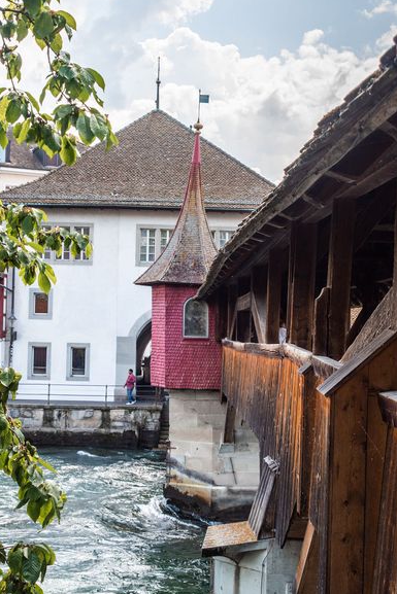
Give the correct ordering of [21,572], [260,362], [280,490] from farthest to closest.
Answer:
1. [260,362]
2. [280,490]
3. [21,572]

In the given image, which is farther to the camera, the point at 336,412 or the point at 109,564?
the point at 109,564

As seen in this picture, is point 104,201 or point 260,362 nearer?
point 260,362

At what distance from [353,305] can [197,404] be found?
378cm

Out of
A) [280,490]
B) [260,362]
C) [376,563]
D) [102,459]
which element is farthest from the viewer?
[102,459]

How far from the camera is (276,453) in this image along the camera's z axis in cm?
617

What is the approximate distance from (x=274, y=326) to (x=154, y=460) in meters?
13.4

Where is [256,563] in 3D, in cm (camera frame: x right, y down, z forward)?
(49, 225, 693)

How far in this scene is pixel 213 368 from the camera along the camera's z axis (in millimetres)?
14975

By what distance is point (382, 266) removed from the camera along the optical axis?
25.4 ft

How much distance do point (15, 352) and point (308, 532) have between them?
21561mm

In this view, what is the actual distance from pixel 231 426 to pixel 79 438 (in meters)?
9.17

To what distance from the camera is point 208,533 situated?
24.7 feet

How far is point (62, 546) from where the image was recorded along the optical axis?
12095 millimetres

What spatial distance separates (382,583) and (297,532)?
10.6ft

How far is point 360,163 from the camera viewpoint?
3407mm

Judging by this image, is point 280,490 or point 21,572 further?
point 280,490

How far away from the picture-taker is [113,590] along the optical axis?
33.2 ft

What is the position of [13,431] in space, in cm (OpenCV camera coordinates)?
(-59, 43, 263)

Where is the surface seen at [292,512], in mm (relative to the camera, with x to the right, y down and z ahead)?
(573, 1316, 5014)

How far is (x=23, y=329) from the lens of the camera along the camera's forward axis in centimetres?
2495

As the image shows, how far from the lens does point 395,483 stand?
292 centimetres

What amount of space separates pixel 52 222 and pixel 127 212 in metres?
2.26
